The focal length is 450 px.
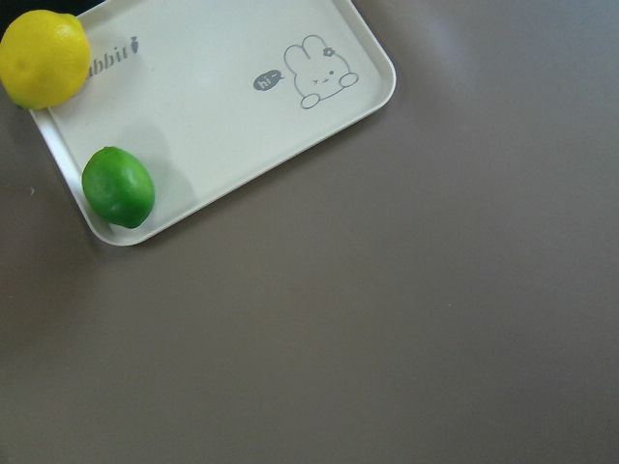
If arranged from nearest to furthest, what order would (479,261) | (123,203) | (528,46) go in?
(123,203) < (479,261) < (528,46)

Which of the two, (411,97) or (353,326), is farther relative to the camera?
(411,97)

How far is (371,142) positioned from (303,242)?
4.31 inches

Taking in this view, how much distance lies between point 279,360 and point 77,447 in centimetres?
18.3

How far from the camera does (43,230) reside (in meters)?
0.403

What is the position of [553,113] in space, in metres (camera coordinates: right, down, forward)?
(0.220, -0.110, 0.406)

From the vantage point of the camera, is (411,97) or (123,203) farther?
(411,97)

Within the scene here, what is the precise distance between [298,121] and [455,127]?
0.142 meters

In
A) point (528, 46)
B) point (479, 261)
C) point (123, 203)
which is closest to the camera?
point (123, 203)

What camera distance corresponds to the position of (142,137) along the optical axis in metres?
0.410

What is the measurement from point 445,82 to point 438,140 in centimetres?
5.6

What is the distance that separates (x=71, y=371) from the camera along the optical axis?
1.262ft

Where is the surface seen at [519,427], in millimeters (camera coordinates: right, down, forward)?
(173, 159, 370)

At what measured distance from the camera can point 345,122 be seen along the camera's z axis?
0.408m

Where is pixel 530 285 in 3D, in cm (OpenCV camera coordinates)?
(18.9, 4.4, 38.5)

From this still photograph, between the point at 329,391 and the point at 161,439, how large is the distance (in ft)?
0.480

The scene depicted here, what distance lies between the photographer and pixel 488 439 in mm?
369

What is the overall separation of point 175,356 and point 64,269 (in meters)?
0.127

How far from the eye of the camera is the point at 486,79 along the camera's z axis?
41.2cm

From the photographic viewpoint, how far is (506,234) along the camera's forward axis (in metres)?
0.392

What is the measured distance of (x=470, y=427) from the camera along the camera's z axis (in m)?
0.371

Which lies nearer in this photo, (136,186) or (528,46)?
(136,186)

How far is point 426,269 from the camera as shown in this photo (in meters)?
0.389
